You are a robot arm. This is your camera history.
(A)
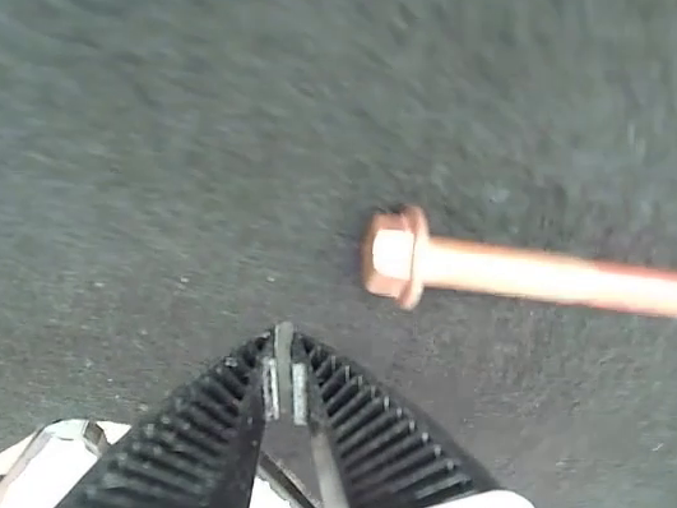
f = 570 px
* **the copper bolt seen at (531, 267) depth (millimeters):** 130
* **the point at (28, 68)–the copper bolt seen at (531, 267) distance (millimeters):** 117
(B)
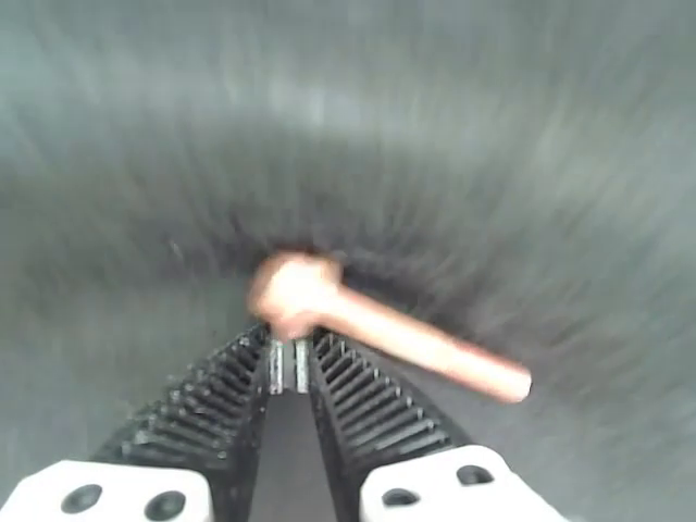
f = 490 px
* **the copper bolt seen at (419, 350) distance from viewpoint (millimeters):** 123
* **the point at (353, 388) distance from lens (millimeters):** 103
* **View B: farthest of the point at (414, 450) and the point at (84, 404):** point at (84, 404)
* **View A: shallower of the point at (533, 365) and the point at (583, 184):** point at (583, 184)
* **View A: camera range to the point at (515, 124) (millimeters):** 116
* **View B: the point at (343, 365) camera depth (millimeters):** 111
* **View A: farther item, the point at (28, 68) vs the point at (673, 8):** point at (28, 68)
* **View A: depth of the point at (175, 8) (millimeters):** 113
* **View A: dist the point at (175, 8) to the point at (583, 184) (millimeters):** 90
